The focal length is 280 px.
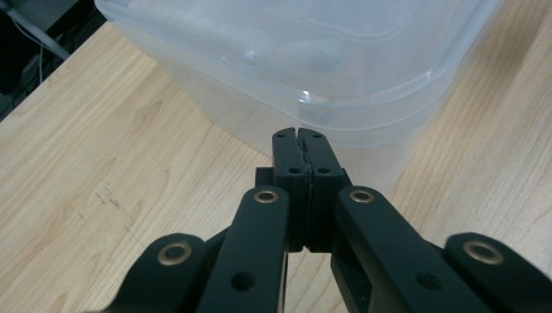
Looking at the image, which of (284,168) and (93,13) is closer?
(284,168)

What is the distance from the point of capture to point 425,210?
17.0cm

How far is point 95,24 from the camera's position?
1.630 metres

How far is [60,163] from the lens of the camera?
270mm

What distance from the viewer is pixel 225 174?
8.51 inches

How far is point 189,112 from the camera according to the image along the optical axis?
25.4 cm

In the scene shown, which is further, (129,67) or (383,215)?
(129,67)

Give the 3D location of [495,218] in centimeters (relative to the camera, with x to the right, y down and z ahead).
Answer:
(12.4, 3.5, 15.9)

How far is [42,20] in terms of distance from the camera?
1235 mm

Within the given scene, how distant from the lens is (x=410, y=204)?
173 millimetres

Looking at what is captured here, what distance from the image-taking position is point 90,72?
322 millimetres

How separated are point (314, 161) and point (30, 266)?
0.263 meters

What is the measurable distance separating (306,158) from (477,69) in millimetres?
178

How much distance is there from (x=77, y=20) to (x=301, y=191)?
209.8 centimetres

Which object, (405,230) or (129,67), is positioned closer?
(405,230)

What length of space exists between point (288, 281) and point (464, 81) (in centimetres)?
18.2

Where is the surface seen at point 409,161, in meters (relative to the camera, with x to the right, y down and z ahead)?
(0.087, 0.003, 0.185)
